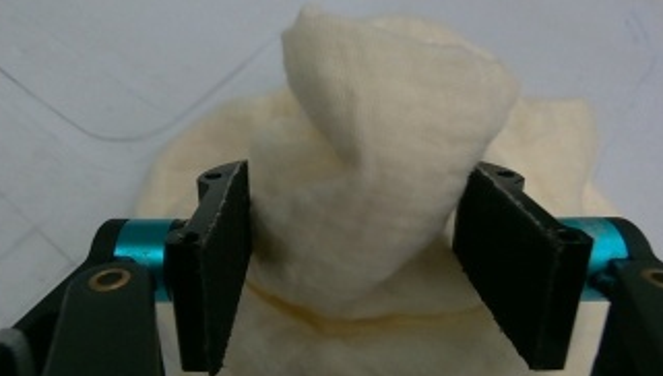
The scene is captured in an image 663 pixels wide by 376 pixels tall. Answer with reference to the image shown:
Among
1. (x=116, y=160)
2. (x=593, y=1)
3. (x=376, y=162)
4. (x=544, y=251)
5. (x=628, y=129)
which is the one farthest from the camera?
(x=593, y=1)

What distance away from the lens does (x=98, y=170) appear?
15.3cm

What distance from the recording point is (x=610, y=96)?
0.620 feet

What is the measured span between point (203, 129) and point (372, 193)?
0.290 ft

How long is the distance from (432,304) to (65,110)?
0.147 meters

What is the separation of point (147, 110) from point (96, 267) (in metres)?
0.110

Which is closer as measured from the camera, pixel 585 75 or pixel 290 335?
pixel 290 335

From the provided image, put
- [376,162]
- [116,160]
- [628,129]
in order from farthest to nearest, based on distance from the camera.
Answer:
[628,129] > [116,160] > [376,162]

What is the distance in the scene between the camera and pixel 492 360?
0.102m

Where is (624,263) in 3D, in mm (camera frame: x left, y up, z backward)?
(-47, -12, -74)

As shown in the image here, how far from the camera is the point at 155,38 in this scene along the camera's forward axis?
0.182m

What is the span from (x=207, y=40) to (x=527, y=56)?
136 mm

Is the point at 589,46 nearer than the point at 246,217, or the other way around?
the point at 246,217

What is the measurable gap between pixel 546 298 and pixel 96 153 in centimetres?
14.8

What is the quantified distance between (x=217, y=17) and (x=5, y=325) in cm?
13.9

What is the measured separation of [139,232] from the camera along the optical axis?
0.259 feet

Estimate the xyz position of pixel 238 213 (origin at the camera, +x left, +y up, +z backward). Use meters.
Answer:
(0.019, -0.005, -0.091)

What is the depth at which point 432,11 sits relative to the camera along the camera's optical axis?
20.3cm

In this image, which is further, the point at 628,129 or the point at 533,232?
the point at 628,129

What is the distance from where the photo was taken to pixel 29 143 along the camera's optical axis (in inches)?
6.12

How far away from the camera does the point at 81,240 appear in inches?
5.57

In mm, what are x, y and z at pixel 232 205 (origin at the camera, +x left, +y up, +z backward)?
(19, -3, -87)

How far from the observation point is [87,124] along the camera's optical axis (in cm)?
16.1
